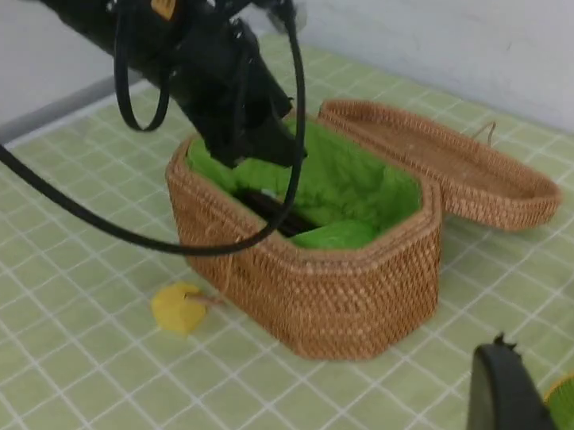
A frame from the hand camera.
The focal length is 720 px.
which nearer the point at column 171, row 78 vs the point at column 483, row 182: The point at column 171, row 78.
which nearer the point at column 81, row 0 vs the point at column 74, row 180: The point at column 81, row 0.
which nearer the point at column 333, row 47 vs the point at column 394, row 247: The point at column 394, row 247.
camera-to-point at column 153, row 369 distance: 64.7 cm.
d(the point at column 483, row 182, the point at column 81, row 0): 49.9 cm.
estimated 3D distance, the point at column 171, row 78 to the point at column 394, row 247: 22.6 cm.
